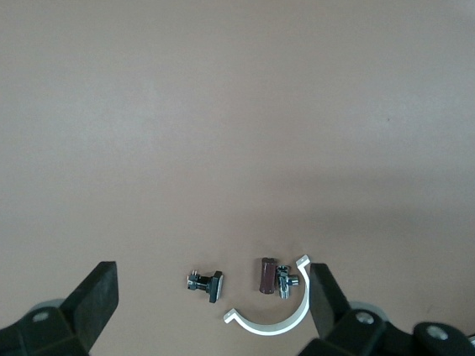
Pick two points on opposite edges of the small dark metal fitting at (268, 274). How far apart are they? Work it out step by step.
Physical span: about 6.7 cm
Opposite edges: (267, 294), (270, 258)
Apparent span = sqrt((270 - 267)^2 + (294 - 258)^2) = 36 px
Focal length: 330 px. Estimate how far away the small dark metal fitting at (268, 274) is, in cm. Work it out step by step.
Distance = focal length * physical span / apparent span = 330 * 6.7 / 36 = 61.4 cm
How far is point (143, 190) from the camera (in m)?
0.62
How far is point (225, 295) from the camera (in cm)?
63.4
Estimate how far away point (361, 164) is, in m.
0.63
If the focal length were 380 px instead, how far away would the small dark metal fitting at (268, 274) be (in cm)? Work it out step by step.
Distance = focal length * physical span / apparent span = 380 * 6.7 / 36 = 70.7 cm
